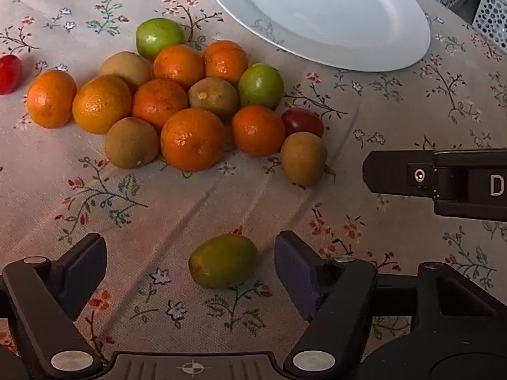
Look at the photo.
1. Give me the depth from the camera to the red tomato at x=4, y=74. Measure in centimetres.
That's 23.2 cm.
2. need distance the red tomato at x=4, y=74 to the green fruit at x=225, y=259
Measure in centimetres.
I'd say 17.0 cm.
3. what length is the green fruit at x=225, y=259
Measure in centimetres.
It's 3.1 cm long.
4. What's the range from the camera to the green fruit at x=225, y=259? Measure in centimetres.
17.2 cm from the camera.
